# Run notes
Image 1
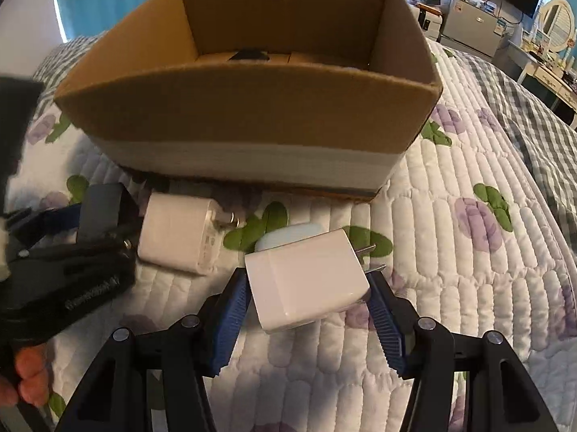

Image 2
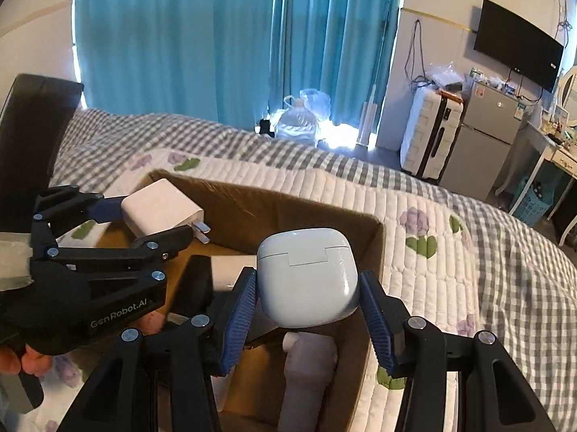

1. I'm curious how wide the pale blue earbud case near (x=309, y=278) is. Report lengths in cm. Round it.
5 cm.
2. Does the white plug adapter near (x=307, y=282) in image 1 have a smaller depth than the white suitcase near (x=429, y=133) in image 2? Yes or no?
Yes.
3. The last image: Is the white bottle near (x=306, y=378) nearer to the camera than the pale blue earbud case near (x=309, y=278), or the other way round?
The pale blue earbud case.
